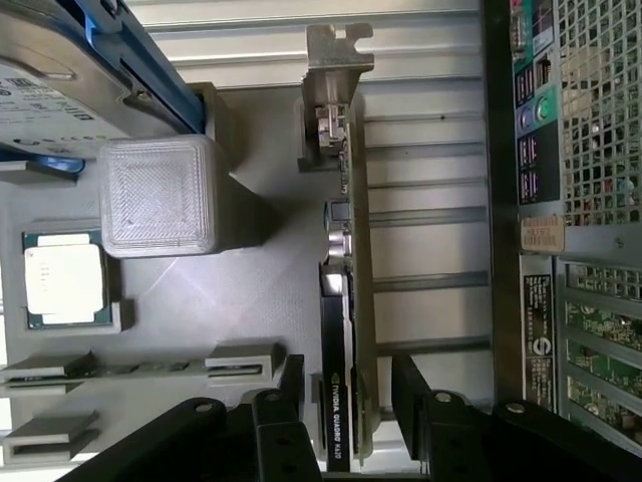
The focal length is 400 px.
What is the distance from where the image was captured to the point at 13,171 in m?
0.20

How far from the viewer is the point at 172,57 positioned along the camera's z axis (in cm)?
23.5

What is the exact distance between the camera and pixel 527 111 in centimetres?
20.4

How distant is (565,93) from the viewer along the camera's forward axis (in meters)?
0.17

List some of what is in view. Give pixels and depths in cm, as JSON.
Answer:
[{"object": "bracket", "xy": [335, 60], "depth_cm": 11.2}]

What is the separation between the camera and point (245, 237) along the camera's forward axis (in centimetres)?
18.7

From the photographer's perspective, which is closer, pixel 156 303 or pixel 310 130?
pixel 310 130

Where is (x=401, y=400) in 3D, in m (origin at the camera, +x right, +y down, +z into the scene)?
(0.027, 0.052, 0.133)

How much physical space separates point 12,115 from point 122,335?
0.426ft

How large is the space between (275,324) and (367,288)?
58 millimetres

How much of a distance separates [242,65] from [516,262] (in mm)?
195

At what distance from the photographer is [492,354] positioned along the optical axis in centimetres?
24.0

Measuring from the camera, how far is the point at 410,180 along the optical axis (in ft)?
0.78

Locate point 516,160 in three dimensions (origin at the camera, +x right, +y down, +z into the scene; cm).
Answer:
(10.7, -4.7, 21.7)

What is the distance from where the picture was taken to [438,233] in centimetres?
23.8

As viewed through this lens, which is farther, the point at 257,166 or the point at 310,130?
the point at 257,166

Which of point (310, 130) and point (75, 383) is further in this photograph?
point (75, 383)

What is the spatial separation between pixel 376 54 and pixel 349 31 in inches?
5.47
